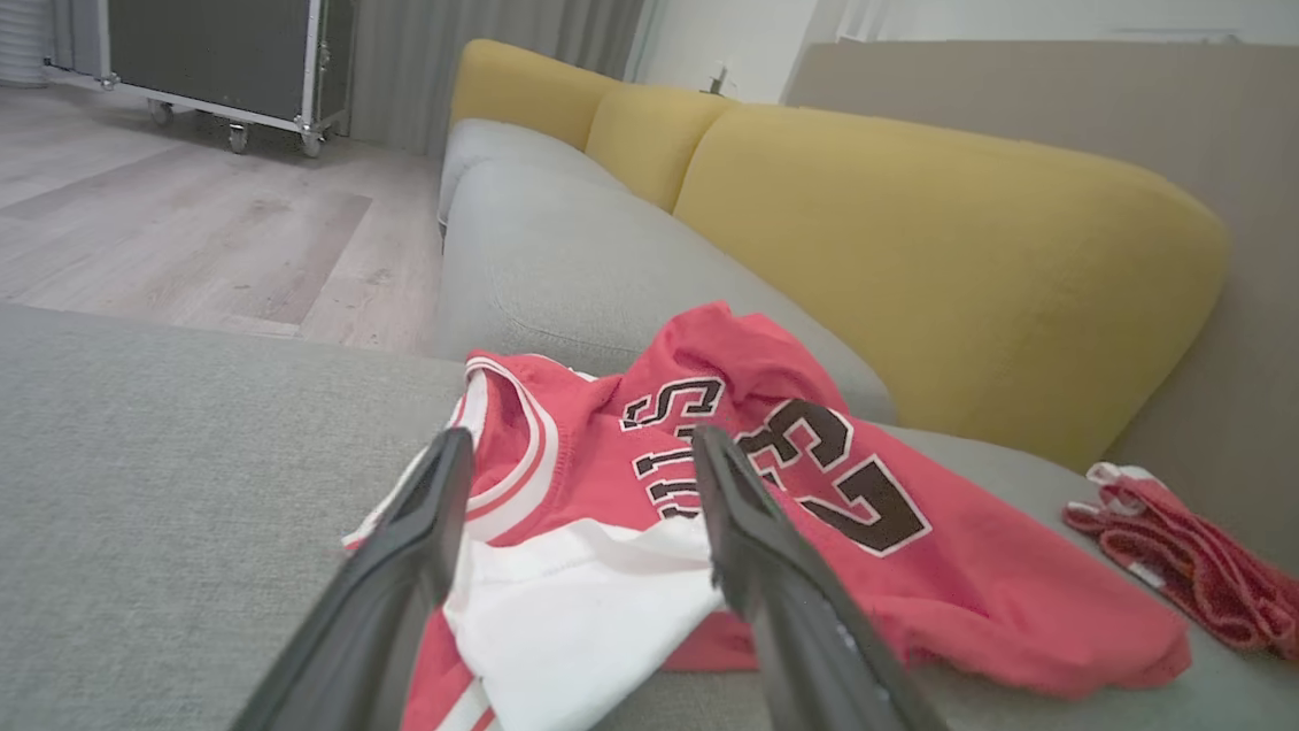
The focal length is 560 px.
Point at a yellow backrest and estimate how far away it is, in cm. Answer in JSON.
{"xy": [1005, 263], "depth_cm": 67.7}
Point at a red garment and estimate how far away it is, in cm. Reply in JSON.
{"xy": [1162, 556], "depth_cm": 35.4}
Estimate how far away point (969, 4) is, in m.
1.415
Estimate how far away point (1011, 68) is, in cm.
103.1
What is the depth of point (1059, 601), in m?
0.254
